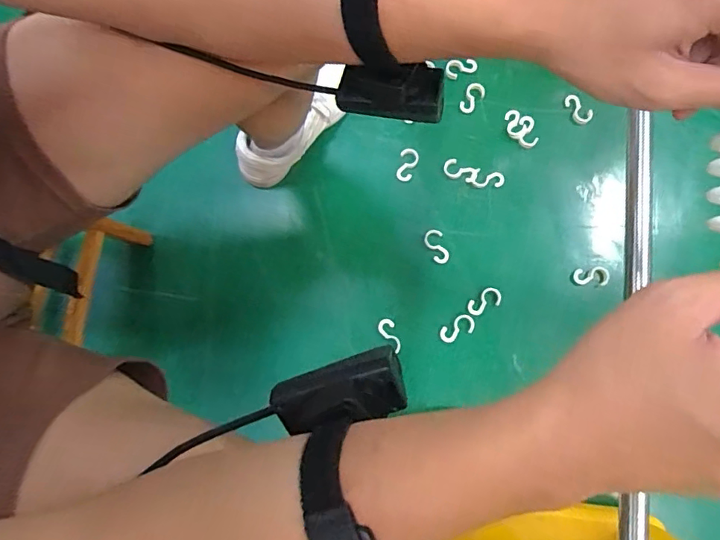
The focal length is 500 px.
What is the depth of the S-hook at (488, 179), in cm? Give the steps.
Endpoints: (466, 179), (504, 181)
True size ≈ 6.7 cm
Apparent size = √((504 - 466)² + (181 - 179)²) = 38 px
Depth = focal length · true size / apparent size = 500 · 6.7 / 38 = 88.2 cm
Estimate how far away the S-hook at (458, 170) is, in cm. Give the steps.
Endpoints: (443, 165), (475, 178)
True size ≈ 6.1 cm
Apparent size = √((475 - 443)² + (178 - 165)²) = 35 px
Depth = focal length · true size / apparent size = 500 · 6.1 / 35 = 87.1 cm
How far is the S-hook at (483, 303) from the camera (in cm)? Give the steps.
Endpoints: (467, 310), (500, 292)
True size ≈ 6.3 cm
Apparent size = √((500 - 467)² + (310 - 292)²) = 38 px
Depth = focal length · true size / apparent size = 500 · 6.3 / 38 = 82.9 cm
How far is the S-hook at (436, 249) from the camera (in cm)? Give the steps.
Endpoints: (429, 229), (442, 265)
True size ≈ 6.4 cm
Apparent size = √((442 - 429)² + (265 - 229)²) = 38 px
Depth = focal length · true size / apparent size = 500 · 6.4 / 38 = 84.2 cm
